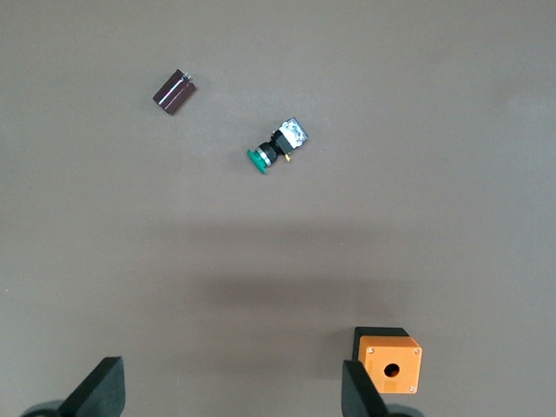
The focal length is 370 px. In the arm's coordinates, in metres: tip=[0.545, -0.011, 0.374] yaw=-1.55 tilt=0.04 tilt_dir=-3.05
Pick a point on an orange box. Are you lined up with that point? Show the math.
Orange box: at (389, 357)
Spot straight below the gripper: (249, 232)
Offset right in the picture ≈ 0.192 m
Offset up in the picture ≈ -0.169 m
Picture right, in the arm's axes = (cos(yaw), sin(yaw)) = (cos(-1.55), sin(-1.55)) = (0.021, -1.000)
Picture up, in the arm's axes = (-sin(yaw), cos(yaw)) = (1.000, 0.021)
Move = offset right × picture right + offset up × picture up = 0.192 × (0.021, -1.000) + (-0.169) × (1.000, 0.021) = (-0.165, -0.196) m
Target = tip + move = (0.545, -0.011) + (-0.165, -0.196) = (0.380, -0.207) m
Length of the move = √((-0.165)² + (-0.196)²) = 0.256 m
Lined up (within 0.02 m)? 0.256 ≥ 0.02, so no
